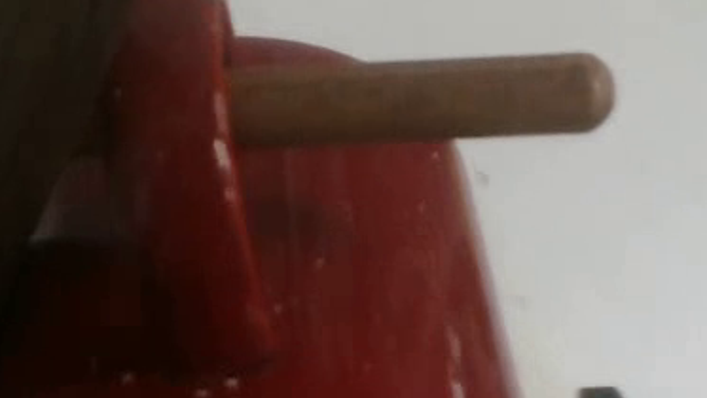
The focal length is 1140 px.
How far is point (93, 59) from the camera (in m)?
0.120
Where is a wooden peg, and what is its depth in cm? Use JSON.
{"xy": [435, 99], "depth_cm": 13.0}
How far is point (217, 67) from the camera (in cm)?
13.1
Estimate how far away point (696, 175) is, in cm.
43.1
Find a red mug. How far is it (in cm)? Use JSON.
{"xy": [285, 379], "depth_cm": 12.8}
